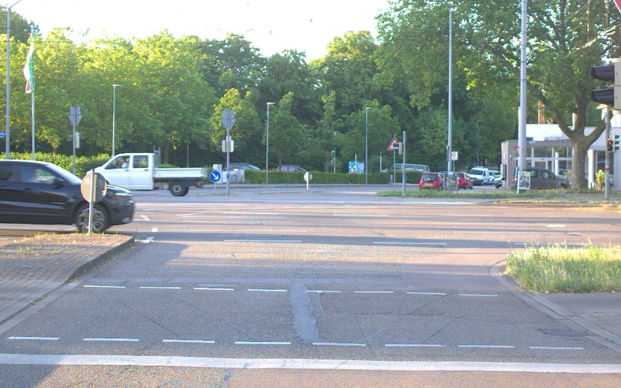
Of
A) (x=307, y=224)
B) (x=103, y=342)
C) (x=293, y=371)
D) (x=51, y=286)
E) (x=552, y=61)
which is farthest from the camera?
(x=552, y=61)

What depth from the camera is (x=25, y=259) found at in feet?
59.6

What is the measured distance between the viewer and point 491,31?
63.5m

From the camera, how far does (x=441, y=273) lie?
1910cm

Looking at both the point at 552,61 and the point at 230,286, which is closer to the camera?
the point at 230,286

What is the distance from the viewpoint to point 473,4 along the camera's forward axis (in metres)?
65.0

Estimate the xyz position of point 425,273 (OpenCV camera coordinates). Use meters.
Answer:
(1.76, 1.21, 19.06)

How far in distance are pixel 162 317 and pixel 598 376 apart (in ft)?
16.5

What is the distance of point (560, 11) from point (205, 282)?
56074mm

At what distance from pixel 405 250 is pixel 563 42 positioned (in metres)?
52.2

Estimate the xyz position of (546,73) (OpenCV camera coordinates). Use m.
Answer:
(12.54, -6.34, 65.92)

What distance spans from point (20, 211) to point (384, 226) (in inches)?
348

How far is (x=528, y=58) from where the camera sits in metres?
71.4

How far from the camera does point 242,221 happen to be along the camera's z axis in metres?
30.9

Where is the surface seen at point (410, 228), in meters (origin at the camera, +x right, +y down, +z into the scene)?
(2.37, 0.80, 29.41)

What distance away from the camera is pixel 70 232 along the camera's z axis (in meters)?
25.6

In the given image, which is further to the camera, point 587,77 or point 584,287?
point 587,77

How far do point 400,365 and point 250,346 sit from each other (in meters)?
1.66

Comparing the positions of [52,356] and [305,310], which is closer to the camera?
[52,356]

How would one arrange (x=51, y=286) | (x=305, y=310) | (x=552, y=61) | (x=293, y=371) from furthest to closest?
(x=552, y=61) → (x=51, y=286) → (x=305, y=310) → (x=293, y=371)

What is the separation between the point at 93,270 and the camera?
57.2 ft

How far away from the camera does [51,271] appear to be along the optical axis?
55.2 ft

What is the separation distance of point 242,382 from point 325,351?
1863 millimetres
